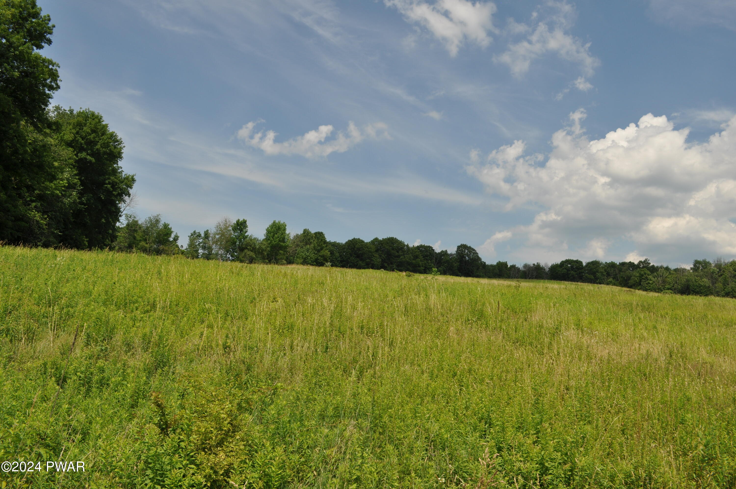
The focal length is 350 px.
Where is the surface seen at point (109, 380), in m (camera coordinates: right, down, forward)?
(-3.56, 1.86, 4.77)

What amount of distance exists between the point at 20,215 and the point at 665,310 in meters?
36.3

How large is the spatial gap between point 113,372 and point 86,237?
4026 cm

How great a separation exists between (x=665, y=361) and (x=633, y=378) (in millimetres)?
2140

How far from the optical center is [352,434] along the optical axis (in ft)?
12.3

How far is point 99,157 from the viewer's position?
3522 centimetres

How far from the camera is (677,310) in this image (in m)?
14.1

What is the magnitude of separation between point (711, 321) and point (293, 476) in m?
16.6

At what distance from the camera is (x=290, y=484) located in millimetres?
3057

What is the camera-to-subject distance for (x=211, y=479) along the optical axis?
301 centimetres

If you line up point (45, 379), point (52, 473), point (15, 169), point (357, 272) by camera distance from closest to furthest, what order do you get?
1. point (52, 473)
2. point (45, 379)
3. point (357, 272)
4. point (15, 169)

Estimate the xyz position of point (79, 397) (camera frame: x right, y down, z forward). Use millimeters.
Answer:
(-3343, 1769, 4031)

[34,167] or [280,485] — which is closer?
[280,485]

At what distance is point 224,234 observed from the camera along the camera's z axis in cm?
7431

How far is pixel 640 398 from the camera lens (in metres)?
5.58

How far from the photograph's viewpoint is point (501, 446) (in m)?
3.95

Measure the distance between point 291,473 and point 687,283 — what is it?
107 meters

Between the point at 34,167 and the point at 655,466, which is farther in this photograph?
the point at 34,167

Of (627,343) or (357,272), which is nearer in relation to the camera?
(627,343)

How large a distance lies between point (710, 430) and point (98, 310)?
9791 mm

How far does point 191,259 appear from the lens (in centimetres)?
1307

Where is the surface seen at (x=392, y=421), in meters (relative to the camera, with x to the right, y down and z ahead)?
(0.28, 2.06, 4.05)

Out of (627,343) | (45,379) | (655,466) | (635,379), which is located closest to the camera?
(655,466)
